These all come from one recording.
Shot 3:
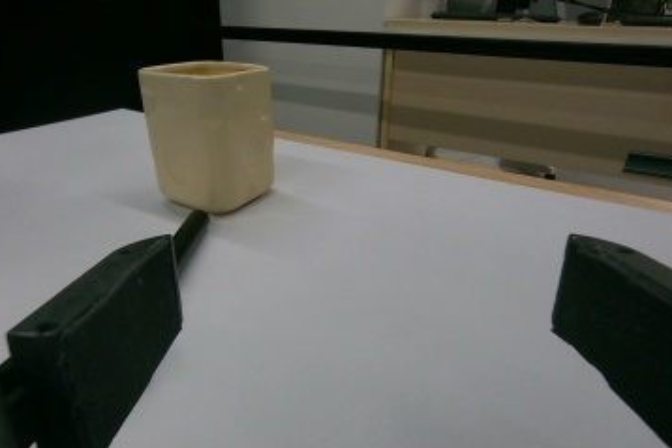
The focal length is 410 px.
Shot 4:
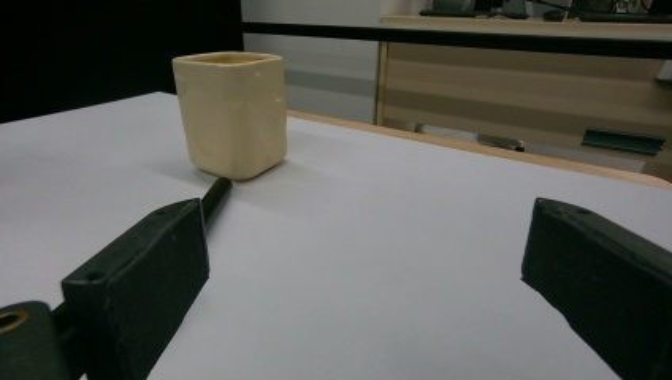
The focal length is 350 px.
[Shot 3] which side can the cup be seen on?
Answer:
left
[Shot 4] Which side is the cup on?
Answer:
left
